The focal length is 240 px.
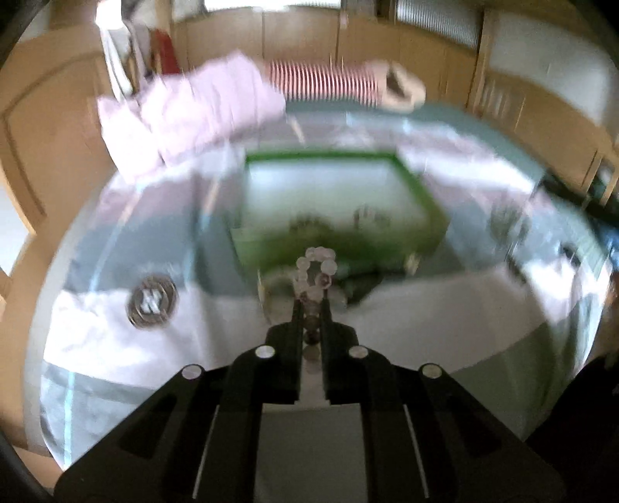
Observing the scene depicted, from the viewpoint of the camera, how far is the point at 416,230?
27.3cm

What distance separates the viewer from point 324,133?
0.605 meters

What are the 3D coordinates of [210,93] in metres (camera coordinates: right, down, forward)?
(-0.268, -0.409, 0.503)

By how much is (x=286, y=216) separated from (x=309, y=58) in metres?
1.085

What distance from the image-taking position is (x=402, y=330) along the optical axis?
0.806 ft

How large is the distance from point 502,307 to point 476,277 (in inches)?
2.63

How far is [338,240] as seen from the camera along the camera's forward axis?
265 mm

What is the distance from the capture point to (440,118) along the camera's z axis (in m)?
0.877

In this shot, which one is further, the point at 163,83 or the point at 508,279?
the point at 163,83

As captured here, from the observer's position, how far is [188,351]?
213 millimetres

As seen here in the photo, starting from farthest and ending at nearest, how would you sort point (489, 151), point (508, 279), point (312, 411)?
point (489, 151)
point (508, 279)
point (312, 411)

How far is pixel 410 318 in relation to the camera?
256 millimetres

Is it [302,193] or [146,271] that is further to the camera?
[302,193]

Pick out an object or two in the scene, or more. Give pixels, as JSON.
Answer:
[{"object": "pale bead bracelet", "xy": [317, 267]}]

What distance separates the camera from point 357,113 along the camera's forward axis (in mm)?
770

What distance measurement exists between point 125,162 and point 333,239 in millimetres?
496

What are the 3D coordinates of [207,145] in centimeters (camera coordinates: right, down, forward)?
(-25.6, -25.1, 51.8)

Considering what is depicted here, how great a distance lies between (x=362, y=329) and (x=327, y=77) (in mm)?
1034
